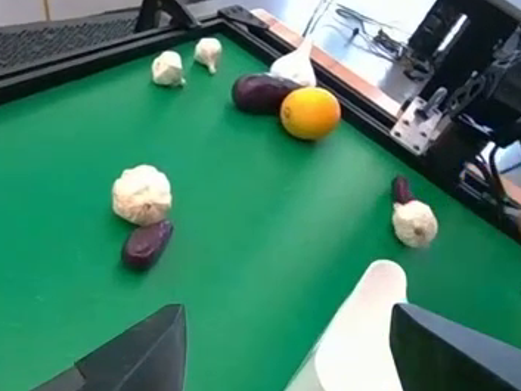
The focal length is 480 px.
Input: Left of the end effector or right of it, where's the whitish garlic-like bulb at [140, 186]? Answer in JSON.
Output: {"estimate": "left"}
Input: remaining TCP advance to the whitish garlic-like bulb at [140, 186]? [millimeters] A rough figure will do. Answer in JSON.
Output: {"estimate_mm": 255}
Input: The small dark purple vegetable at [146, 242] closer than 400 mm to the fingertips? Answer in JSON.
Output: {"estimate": true}
